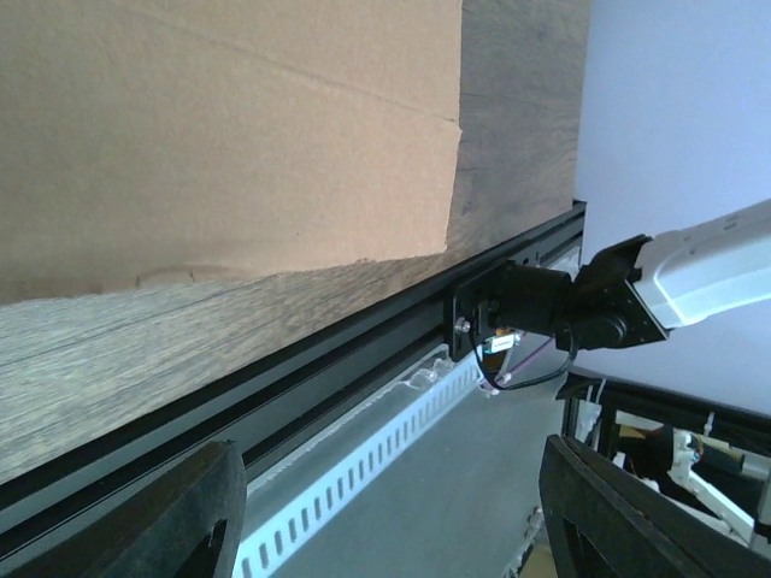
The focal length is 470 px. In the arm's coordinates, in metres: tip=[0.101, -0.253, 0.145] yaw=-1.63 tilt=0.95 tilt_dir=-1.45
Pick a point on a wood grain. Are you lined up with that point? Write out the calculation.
Wood grain: pixel (94, 361)
Going straight down, the gripper lands at: (89, 326)
Gap right in the image ≈ 0.000 m
Gap up in the image ≈ -0.014 m
Image right, in the arm's axes = (cos(yaw), sin(yaw)) = (cos(-1.63), sin(-1.63)) = (-0.059, -0.998)
Image up, in the arm's axes = (-sin(yaw), cos(yaw)) = (0.998, -0.059)
Move = gap right × image right + gap up × image up = 0.000 × (-0.059, -0.998) + (-0.014) × (0.998, -0.059) = (-0.014, 0.001) m
New position = tip + move = (0.101, -0.253) + (-0.014, 0.001) = (0.087, -0.252) m
Distance to move = √((-0.014)² + 0.001²) = 0.014 m
Lined up (within 0.02 m)? 0.014 < 0.02, so yes
